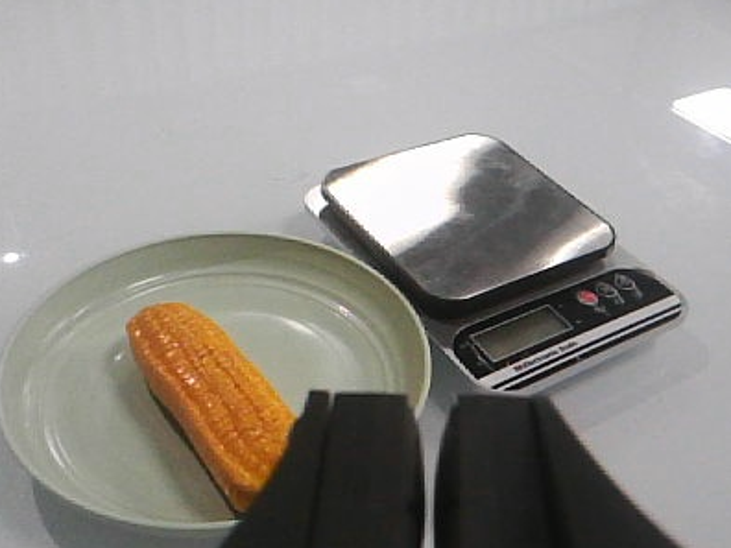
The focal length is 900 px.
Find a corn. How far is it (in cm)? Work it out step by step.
Pixel: (235, 421)
Edge pixels: (177, 421), (255, 366)
Apparent size = √((255 − 177)² + (421 − 366)²) = 95 px
Physical size ≈ 4.0 cm
Depth = focal length × physical size ÷ apparent size = 900 × 4.0 ÷ 95 = 37.9 cm
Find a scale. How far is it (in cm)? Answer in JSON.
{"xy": [517, 279], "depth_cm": 48.6}
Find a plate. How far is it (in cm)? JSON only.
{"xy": [322, 323], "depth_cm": 48.7}
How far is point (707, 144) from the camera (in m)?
0.71
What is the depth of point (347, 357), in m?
0.47
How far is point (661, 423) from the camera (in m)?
0.46
